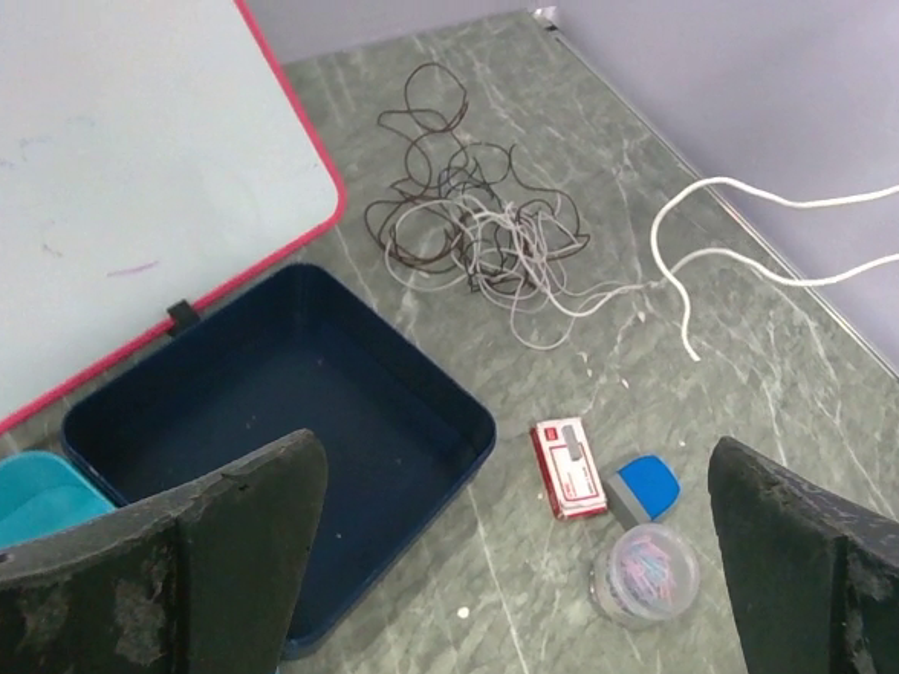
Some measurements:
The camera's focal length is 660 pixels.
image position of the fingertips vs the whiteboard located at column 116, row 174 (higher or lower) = lower
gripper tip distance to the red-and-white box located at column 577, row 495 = 32.7 cm
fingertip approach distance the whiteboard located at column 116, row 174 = 25.3 cm
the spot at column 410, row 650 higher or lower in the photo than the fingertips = lower
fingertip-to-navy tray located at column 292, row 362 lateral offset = left: 17.1 cm
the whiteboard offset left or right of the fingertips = left: 24.9 cm
